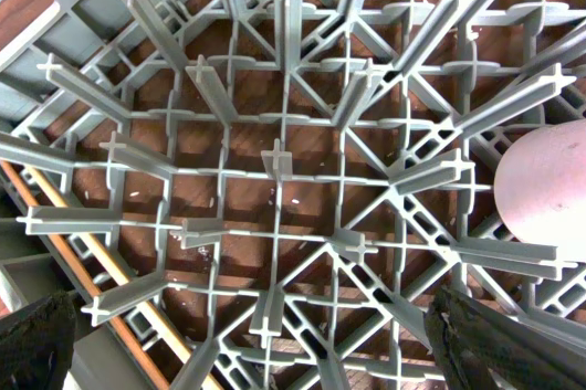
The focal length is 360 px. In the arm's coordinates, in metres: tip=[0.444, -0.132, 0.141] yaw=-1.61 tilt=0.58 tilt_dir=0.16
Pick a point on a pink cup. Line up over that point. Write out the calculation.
Pink cup: pixel (553, 180)
Where the gripper would land: (273, 274)
Gap right in the image ≈ 0.136 m
Gap up in the image ≈ 0.049 m
Image right, in the arm's axes = (cos(yaw), sin(yaw)) = (cos(-1.61), sin(-1.61)) = (-0.039, -0.999)
Image up, in the arm's axes = (-sin(yaw), cos(yaw)) = (0.999, -0.039)
Move = gap right × image right + gap up × image up = 0.136 × (-0.039, -0.999) + 0.049 × (0.999, -0.039) = (0.044, -0.138) m
New position = tip + move = (0.444, -0.132) + (0.044, -0.138) = (0.488, -0.270) m
Distance to move = √(0.044² + (-0.138)²) = 0.145 m
Lined up to begin with (within 0.02 m)? 0.145 ≥ 0.02, so no
